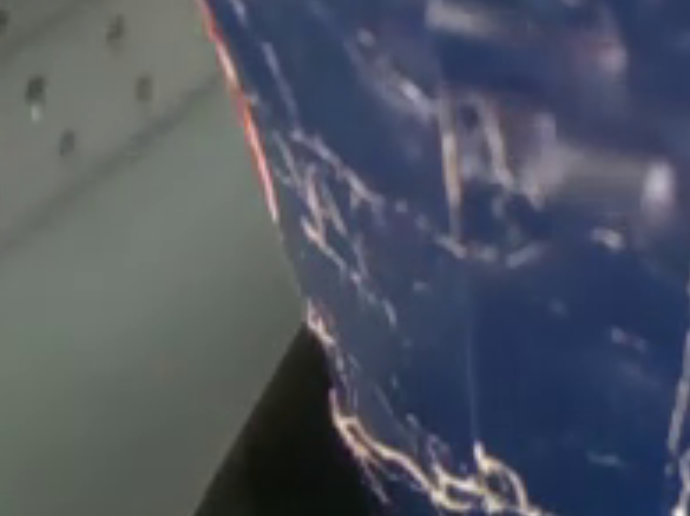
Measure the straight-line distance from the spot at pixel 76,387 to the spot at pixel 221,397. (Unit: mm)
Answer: The distance is about 35 mm.
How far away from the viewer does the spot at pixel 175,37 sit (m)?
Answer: Approximately 0.319 m.
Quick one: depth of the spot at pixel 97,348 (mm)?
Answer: About 300 mm from the camera.
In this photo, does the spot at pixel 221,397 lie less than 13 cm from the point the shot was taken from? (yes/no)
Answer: No.
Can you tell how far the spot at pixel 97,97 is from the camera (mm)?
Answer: Roughly 314 mm from the viewpoint.
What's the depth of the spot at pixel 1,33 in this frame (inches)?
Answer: Its depth is about 11.0 in.
